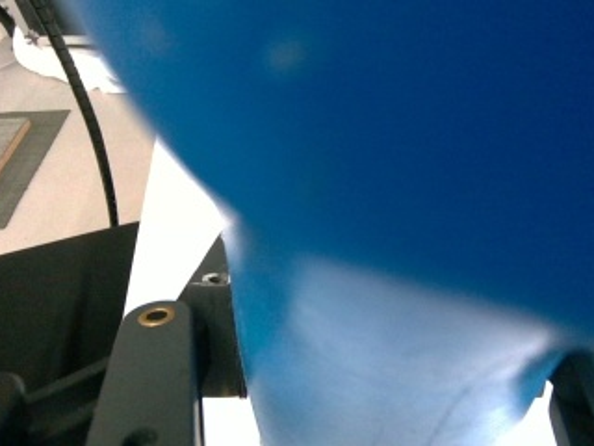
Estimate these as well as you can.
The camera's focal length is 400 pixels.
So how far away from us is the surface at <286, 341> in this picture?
6.2 cm
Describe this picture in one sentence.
A big, blurry blue object fills much of the view close to the camera, with black gripper parts at the lower edges, a white surface behind it and a pale floor at the upper left.
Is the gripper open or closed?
Open, with its fingers wide apart.
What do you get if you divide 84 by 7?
84 divided by 7 is 12.
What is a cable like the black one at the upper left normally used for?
It normally carries power or signals between devices.
